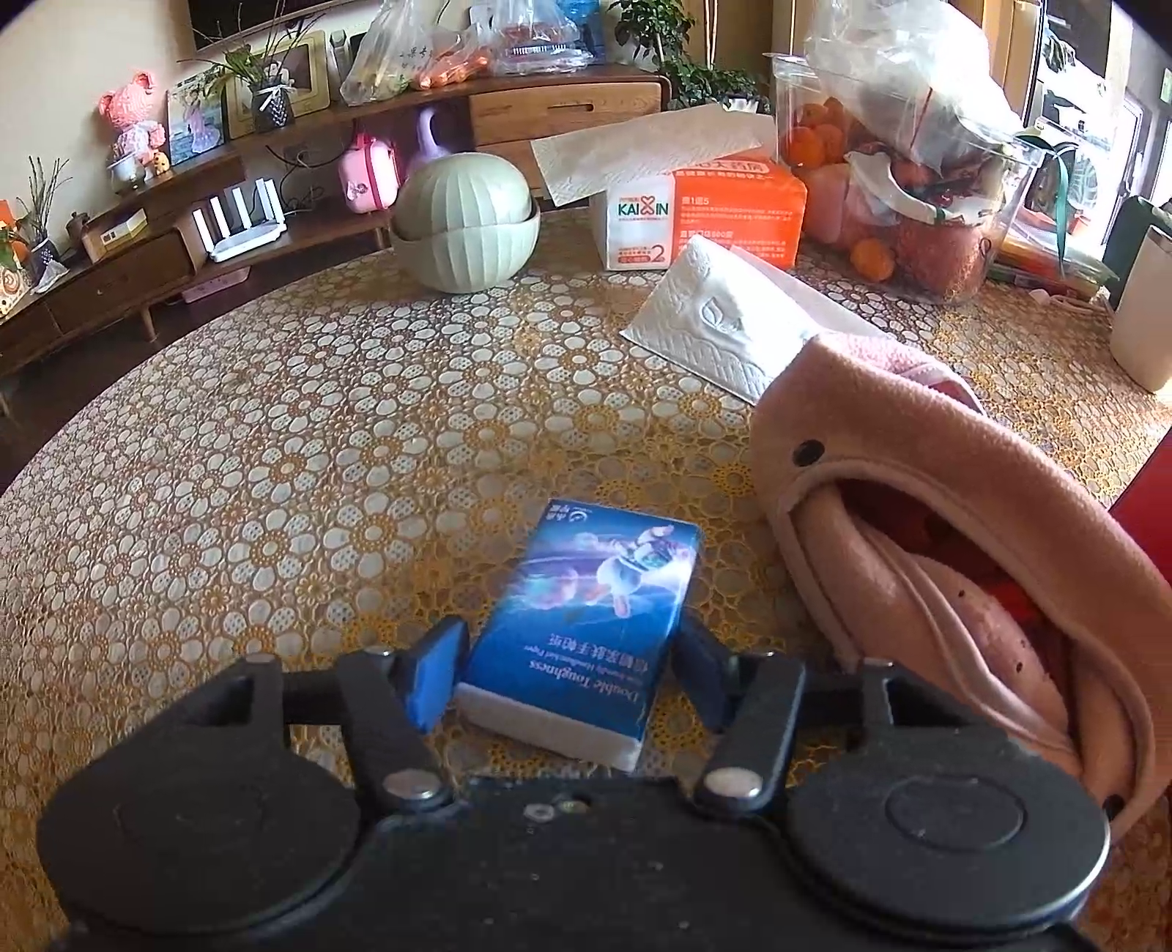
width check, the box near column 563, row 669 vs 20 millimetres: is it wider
yes

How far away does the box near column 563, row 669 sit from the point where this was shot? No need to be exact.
It's roughly 130 millimetres from the lens.

